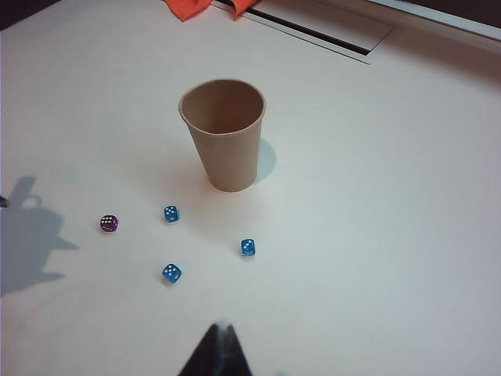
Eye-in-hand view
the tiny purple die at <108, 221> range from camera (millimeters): 340
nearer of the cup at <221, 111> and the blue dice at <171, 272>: blue dice
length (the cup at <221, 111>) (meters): 0.104
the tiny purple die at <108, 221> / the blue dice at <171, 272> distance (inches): 3.4
